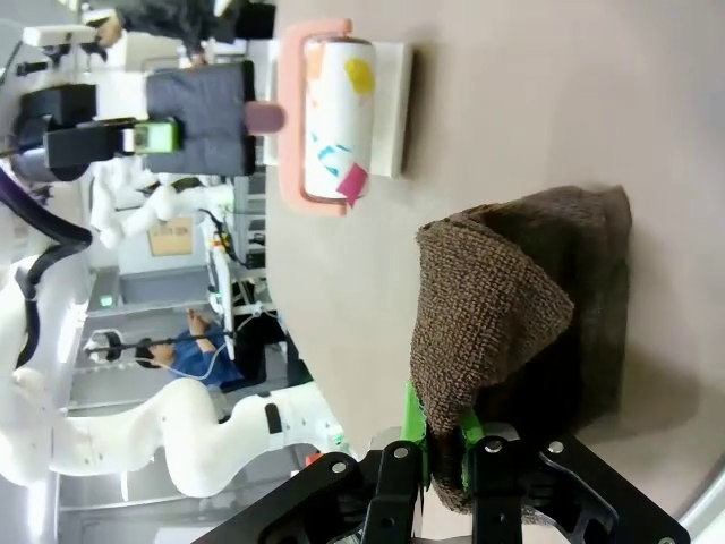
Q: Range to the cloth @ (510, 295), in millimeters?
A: Approximately 108 mm.
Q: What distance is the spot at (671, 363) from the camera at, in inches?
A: Approximately 5 in.
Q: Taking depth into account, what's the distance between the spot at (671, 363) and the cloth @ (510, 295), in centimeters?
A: Approximately 10 cm.
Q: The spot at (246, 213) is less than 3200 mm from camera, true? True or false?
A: True.
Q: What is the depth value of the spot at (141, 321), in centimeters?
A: Approximately 446 cm.
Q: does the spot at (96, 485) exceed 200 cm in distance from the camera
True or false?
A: True.
